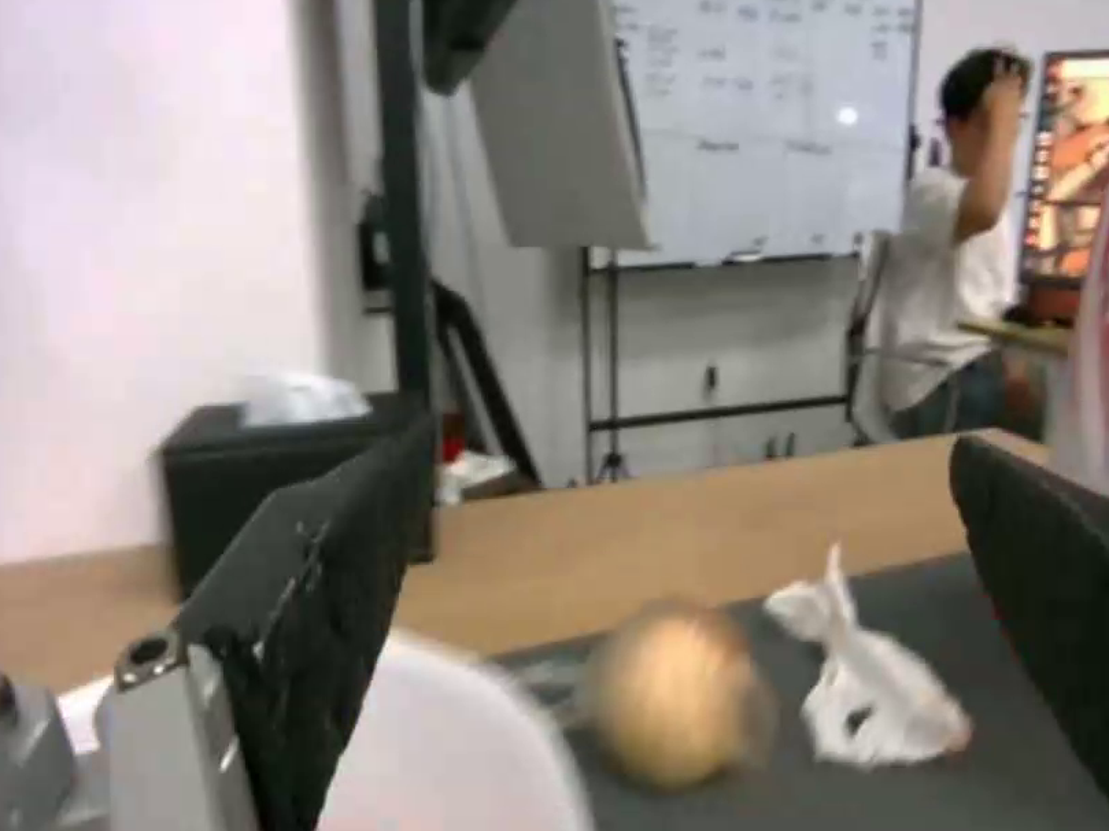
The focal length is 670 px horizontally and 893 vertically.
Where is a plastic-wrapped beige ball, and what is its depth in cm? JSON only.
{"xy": [679, 704], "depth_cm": 33.5}
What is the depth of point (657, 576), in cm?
54.8
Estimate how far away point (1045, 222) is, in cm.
142.5
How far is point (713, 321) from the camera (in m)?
3.223
